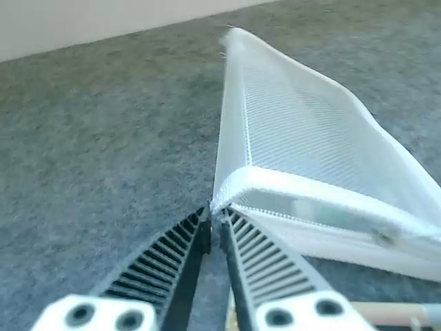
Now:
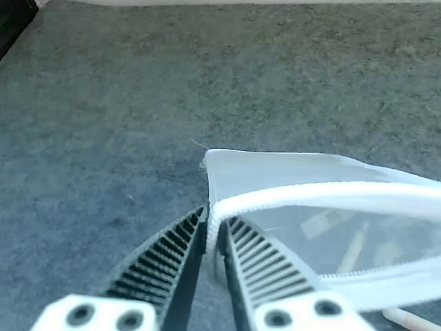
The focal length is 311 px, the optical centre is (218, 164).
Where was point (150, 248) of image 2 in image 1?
on the gripper
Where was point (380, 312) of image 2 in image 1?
hidden
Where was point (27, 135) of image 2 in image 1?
out of view
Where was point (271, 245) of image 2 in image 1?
on the gripper
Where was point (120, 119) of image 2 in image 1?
out of view
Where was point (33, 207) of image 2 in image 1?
out of view
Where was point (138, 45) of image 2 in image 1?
out of view
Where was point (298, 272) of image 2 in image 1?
on the gripper
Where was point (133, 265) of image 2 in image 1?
on the gripper
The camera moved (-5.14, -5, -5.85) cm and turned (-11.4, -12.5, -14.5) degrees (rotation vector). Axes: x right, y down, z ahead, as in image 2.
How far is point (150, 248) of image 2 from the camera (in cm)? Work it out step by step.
Match in image 1: it moves with the camera, so can't triangulate
Estimated depth ≈ 10.0 cm
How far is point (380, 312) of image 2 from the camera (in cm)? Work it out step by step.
Match in image 1: hidden, so can't triangulate
Estimated depth ≈ 26.1 cm
